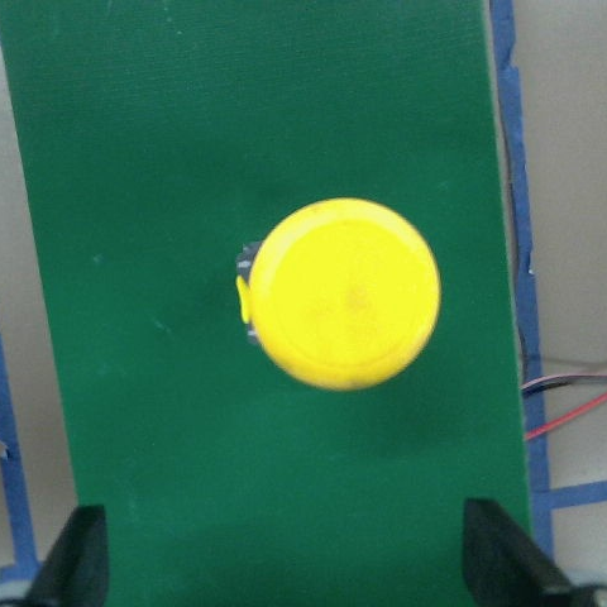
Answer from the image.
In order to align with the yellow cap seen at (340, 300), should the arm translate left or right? The side of the gripper that the yellow cap seen at (340, 300) is on is the right.
